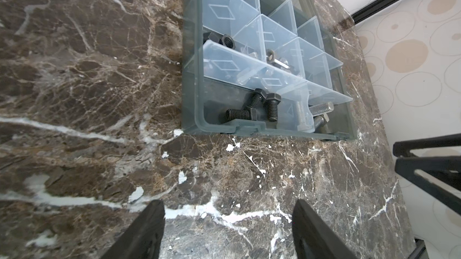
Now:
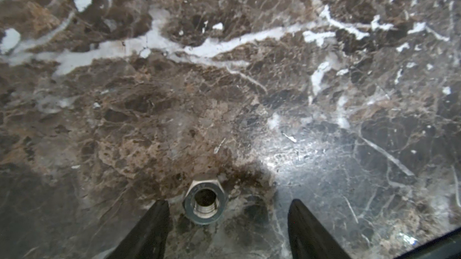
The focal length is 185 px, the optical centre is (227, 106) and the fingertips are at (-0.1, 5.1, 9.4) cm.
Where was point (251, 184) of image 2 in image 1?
out of view
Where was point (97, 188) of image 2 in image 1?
out of view
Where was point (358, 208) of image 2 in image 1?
out of view
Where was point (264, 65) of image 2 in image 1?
[253, 231]
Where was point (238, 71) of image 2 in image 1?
[242, 233]
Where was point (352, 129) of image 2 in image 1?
out of view
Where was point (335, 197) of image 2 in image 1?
out of view
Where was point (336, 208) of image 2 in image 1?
out of view
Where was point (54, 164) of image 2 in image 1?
out of view
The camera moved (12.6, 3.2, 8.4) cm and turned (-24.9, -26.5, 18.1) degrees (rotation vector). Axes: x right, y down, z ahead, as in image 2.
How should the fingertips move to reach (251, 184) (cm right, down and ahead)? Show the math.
In image 1: out of view, so can't triangulate
Depth by eye ≈ 10.8 cm
Right of the camera ≈ 1.4 cm
Down from the camera ≈ 4.2 cm
Offset = (right, down, depth) − fingertips = (1.4, 4.2, 10.8) − (-0.1, 5.1, 9.4) = (1.5, -0.9, 1.4) cm
Would the fingertips close on that exact spot? no
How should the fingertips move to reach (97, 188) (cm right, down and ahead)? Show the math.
In image 1: out of view, so can't triangulate
Depth by eye ≈ 9.8 cm
Right of the camera ≈ -6.9 cm
Down from the camera ≈ 4.1 cm
Offset = (right, down, depth) − fingertips = (-6.9, 4.1, 9.8) − (-0.1, 5.1, 9.4) = (-6.8, -1.0, 0.4) cm
Would the fingertips close on that exact spot? no
